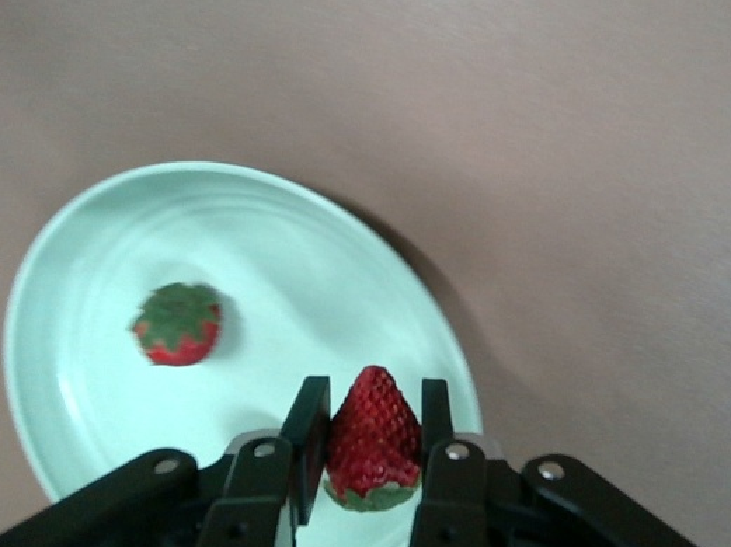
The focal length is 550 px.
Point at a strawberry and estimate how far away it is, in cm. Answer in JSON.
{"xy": [371, 434], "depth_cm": 14.2}
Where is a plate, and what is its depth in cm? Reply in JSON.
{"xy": [82, 233], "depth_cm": 21.3}
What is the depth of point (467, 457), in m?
0.116
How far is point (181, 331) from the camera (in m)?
0.200
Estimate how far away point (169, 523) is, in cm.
10.5
